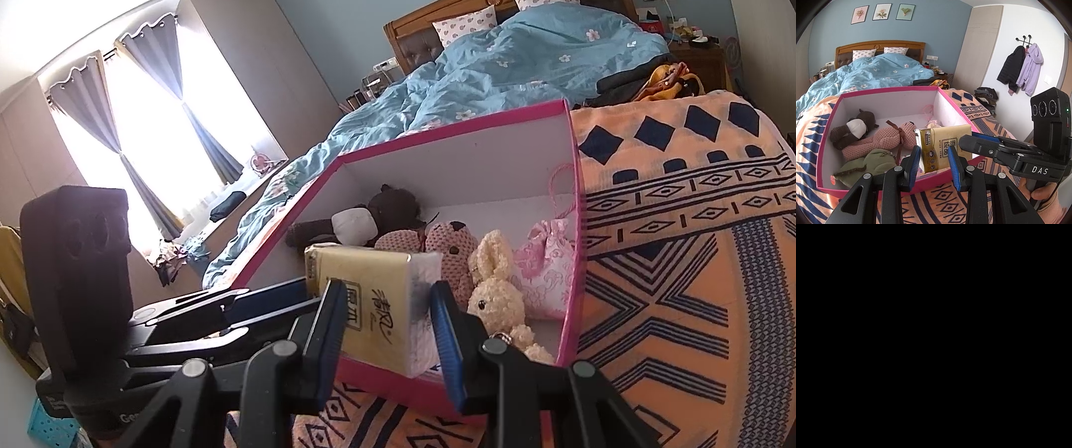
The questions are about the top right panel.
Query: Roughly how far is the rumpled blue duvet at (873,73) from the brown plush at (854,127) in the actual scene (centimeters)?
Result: 94.2 centimeters
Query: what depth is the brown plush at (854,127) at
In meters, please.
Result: 0.178 meters
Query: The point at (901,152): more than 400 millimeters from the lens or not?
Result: no
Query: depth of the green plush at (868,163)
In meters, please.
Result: 0.145 meters
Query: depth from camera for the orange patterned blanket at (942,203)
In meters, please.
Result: 0.170 meters
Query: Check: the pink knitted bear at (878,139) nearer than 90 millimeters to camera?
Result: no
